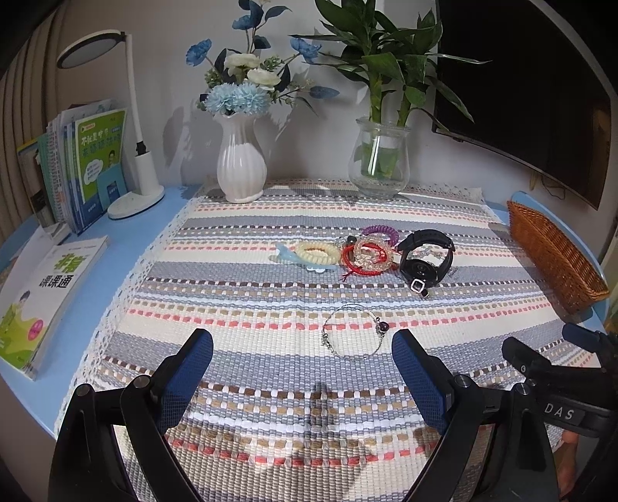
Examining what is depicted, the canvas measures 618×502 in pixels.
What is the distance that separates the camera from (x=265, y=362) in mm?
189

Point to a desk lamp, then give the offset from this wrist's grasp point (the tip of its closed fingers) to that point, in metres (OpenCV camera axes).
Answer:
(135, 193), offset (-0.433, -0.216, 0.352)

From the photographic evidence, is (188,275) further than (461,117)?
No

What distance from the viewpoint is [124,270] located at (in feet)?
0.909

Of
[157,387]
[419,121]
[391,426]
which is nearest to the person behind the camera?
[157,387]

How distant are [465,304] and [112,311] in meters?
0.425

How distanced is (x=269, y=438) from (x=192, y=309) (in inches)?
6.06

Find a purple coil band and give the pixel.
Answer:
(382, 229)

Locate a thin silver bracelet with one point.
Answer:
[353, 332]

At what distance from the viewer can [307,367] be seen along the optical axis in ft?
0.609

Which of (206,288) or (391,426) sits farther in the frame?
(206,288)

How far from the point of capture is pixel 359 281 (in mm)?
270

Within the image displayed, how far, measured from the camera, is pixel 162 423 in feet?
0.179

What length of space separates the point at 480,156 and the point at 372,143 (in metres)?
0.352

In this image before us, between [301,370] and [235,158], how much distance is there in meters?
0.349

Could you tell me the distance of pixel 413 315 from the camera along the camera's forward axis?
0.228 metres

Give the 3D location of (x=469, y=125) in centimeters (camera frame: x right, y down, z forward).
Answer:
(32.9, -27.7, 33.1)

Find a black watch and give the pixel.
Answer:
(425, 258)

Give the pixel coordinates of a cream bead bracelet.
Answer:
(317, 253)

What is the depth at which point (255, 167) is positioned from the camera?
39.1 cm

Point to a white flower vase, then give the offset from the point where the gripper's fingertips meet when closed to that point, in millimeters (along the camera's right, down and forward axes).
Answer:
[241,166], offset (-107, -203, 248)

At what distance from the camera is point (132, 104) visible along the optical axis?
32.9 centimetres

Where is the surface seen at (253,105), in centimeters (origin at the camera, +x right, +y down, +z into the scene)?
(-7.9, -24.9, 30.9)
